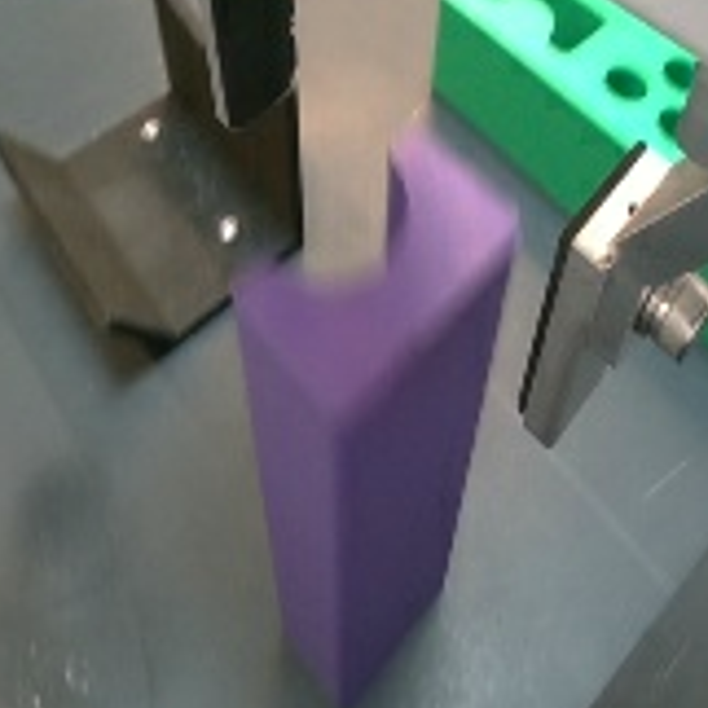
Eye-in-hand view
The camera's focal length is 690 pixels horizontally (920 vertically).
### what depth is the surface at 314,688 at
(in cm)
Roughly 25.4 centimetres from the viewpoint.

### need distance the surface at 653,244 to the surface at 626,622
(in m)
approx 0.196 metres

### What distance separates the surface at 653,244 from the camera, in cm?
It's 10.3 centimetres away.

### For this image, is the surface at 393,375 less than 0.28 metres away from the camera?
Yes.

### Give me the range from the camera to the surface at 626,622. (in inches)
Its depth is about 10.5 inches.

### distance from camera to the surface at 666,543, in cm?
It's about 28.1 centimetres away.

